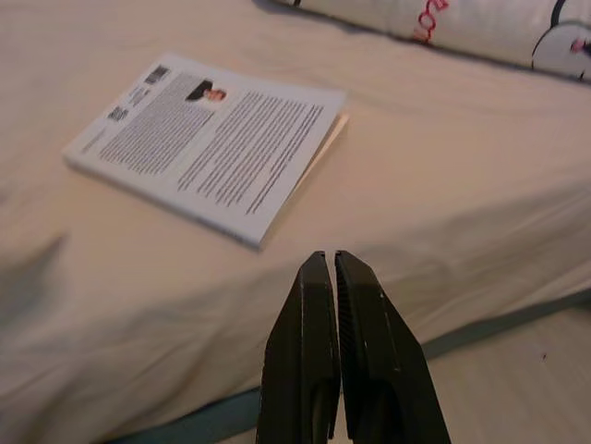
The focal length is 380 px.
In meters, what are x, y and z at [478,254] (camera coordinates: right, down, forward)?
(0.142, 0.029, 0.296)

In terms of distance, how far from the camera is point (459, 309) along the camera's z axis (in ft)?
1.182

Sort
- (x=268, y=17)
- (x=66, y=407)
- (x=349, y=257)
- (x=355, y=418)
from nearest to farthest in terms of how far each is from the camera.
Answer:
(x=355, y=418)
(x=349, y=257)
(x=66, y=407)
(x=268, y=17)

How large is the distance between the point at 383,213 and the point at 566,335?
67.8cm

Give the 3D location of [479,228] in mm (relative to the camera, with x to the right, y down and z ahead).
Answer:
(138, 8, 286)

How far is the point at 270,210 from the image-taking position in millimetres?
258

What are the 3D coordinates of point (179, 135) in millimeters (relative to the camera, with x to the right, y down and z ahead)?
(-98, -68, 307)

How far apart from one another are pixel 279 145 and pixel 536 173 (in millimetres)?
206

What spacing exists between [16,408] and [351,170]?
0.275 m

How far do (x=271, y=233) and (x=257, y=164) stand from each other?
5.7 cm

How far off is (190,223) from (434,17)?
34.4cm

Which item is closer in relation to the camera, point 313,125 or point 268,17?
point 313,125

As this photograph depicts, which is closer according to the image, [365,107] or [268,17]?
[365,107]

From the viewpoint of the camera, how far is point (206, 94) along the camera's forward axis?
33.5cm

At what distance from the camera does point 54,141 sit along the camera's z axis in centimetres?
33.7

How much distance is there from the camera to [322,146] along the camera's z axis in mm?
295

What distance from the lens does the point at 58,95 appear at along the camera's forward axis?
386 mm

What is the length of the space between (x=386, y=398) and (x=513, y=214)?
276 mm

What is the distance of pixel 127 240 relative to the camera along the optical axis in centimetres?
26.1

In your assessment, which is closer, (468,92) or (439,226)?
(439,226)

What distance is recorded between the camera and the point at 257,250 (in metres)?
0.254

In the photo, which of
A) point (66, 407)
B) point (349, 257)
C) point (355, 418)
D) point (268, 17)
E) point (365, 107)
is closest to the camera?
point (355, 418)

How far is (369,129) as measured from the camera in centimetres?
33.1
